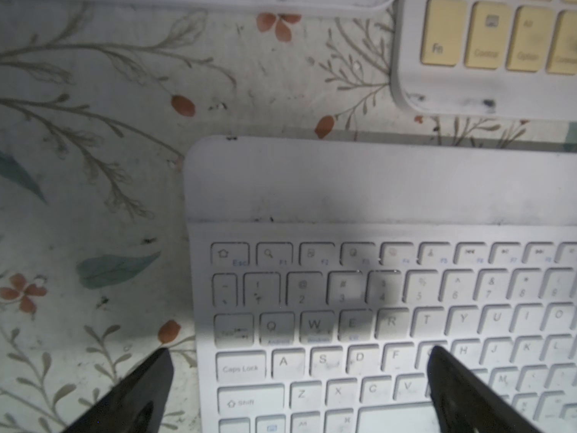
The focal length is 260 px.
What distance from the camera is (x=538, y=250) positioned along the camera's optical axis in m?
0.10

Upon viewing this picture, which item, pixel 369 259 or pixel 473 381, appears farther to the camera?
pixel 369 259

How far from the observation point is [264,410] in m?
0.11

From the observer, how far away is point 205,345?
0.338 ft

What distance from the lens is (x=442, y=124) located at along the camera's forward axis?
3.82 inches

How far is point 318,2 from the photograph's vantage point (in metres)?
0.08

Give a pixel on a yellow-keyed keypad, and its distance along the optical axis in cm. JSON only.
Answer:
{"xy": [551, 44], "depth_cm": 9.0}

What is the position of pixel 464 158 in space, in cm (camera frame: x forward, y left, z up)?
(9.7, -6.8, 2.1)

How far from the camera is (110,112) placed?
0.09m

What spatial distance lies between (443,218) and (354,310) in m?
0.05

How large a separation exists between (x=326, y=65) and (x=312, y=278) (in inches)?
2.84

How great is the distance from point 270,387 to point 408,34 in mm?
136

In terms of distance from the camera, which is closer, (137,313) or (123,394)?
(123,394)

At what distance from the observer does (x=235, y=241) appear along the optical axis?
0.306ft

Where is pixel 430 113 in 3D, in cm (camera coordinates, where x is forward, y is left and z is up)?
(9.2, -5.2, 3.5)

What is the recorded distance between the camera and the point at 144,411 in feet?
0.27

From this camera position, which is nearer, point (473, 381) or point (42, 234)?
point (473, 381)

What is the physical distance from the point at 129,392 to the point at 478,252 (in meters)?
0.13
